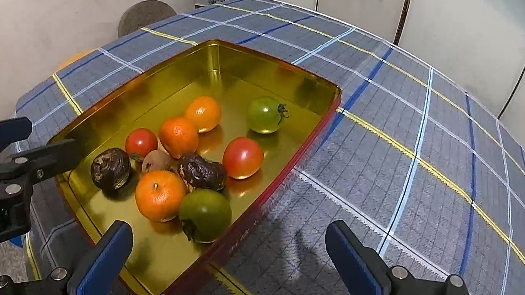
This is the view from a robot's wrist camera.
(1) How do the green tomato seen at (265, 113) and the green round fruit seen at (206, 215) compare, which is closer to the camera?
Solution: the green round fruit
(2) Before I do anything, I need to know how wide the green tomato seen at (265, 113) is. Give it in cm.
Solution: 3.5 centimetres
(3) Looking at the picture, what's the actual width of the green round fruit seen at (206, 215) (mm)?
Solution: 35 millimetres
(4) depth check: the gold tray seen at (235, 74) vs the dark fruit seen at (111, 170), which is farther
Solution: the gold tray
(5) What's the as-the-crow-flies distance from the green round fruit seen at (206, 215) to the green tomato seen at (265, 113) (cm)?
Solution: 11.1 centimetres
